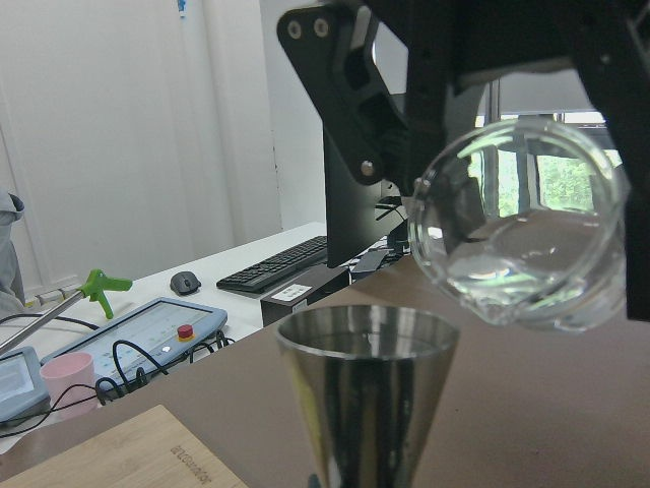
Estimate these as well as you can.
The estimated depth of pixel (409, 453) from the camera is 14 centimeters.
Judging by eye, pixel (160, 52) is 254 centimeters from the camera.
Checking pixel (516, 462) against pixel (556, 167), the farther from the camera turns out to be pixel (516, 462).
Pixel (64, 236) is at a depth of 234 centimeters.
The distance separating pixel (267, 86) and pixel (409, 453) is roughly 226 centimeters.
In camera coordinates, pixel (267, 86) has a depth of 223 centimeters.
Between pixel (164, 61) and pixel (160, 52), the distance is 5 centimeters.
The distance from the camera to pixel (164, 61) is 255 centimeters.
